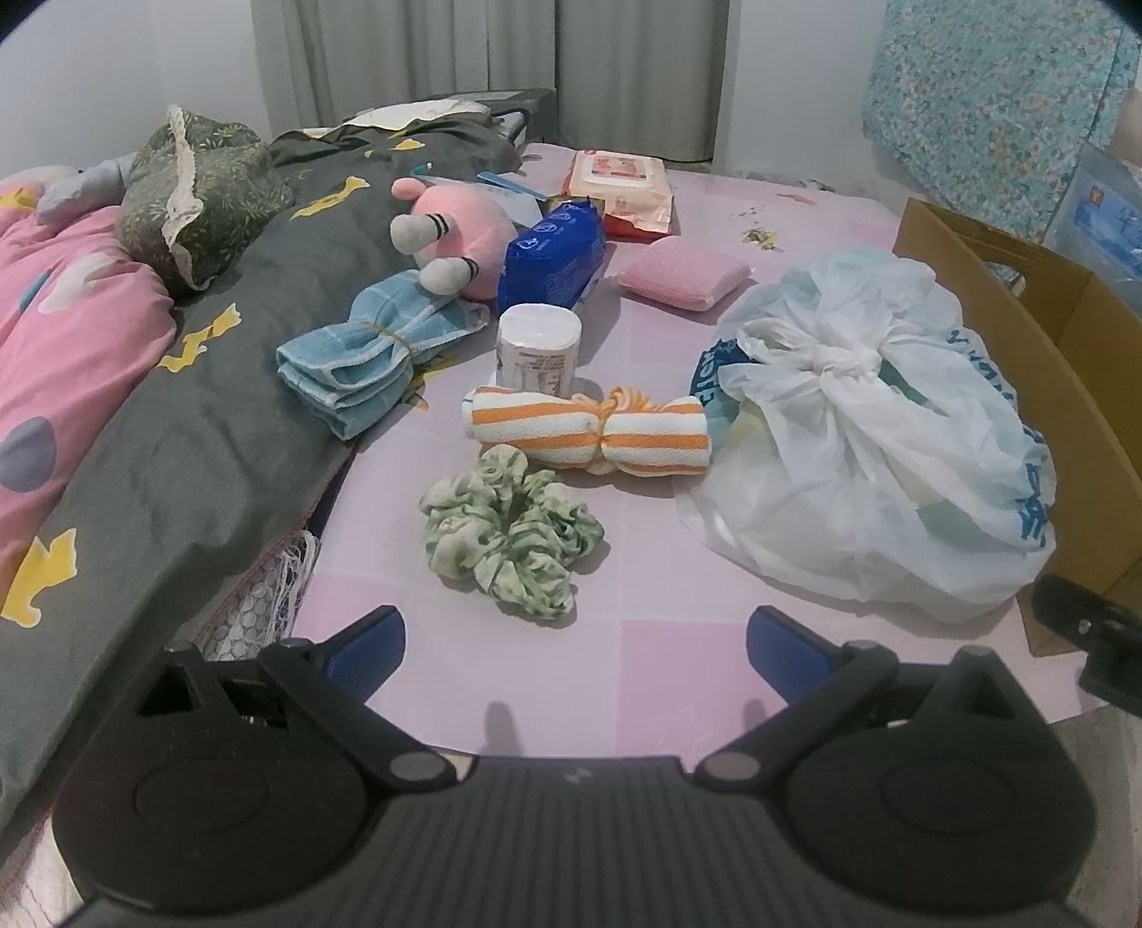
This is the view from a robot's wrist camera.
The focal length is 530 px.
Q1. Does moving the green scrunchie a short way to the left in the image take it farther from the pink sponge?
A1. yes

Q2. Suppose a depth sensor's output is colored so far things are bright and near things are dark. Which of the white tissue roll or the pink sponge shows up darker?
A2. the white tissue roll

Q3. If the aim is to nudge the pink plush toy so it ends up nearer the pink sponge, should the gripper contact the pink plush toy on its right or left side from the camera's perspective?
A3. left

